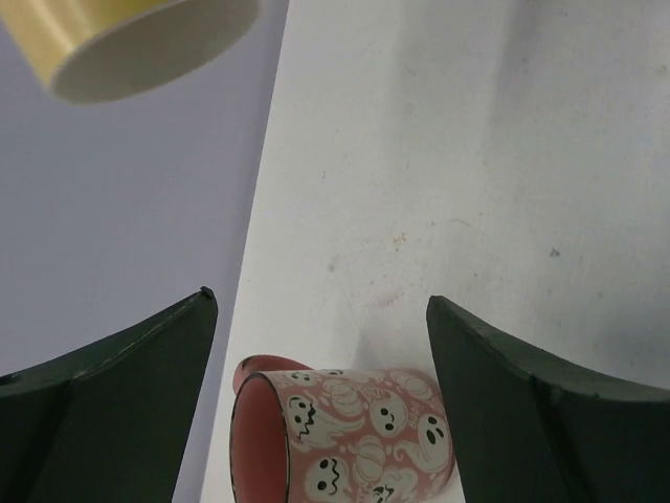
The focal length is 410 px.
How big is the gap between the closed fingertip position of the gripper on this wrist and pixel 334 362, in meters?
0.243

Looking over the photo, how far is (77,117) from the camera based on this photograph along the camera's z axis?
0.497 metres

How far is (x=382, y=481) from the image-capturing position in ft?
0.718

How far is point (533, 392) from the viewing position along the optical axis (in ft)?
0.230

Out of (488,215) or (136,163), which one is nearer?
(488,215)

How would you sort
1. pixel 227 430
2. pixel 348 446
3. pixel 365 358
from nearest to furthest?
pixel 348 446 < pixel 365 358 < pixel 227 430

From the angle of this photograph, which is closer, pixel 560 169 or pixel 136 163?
pixel 560 169

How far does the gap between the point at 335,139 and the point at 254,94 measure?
0.796 feet

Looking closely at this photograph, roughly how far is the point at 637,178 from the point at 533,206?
51 millimetres

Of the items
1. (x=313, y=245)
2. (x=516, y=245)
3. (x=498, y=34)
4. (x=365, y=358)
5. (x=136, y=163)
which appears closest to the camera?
(x=516, y=245)

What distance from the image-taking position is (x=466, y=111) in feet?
0.911

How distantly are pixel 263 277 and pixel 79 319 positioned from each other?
249 mm

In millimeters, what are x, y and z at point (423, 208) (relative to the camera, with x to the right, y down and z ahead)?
(67, -35, 303)

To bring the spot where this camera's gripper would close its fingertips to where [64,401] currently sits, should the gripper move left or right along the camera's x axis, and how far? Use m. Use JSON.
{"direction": "left", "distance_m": 0.040}

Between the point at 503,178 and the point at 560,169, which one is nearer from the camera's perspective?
the point at 560,169

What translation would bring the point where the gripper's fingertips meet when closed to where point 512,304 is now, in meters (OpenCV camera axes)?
(0.106, 0.010, 0.081)

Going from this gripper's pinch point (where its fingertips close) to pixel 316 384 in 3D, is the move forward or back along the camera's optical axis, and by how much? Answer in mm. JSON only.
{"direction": "forward", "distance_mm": 82}

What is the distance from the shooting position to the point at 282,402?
208mm

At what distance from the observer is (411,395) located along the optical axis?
0.253 meters

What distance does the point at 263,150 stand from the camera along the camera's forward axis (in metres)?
0.611

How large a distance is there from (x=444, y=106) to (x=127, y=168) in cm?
42.3

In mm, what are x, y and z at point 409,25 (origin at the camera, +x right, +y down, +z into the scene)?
(65, -194, 344)

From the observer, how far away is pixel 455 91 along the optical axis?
0.947ft

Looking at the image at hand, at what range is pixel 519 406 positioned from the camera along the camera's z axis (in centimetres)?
7.5

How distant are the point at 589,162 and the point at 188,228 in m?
0.512

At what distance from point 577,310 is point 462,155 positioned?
126mm

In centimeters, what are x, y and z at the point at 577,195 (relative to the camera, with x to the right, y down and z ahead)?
(12.4, -3.1, 20.7)
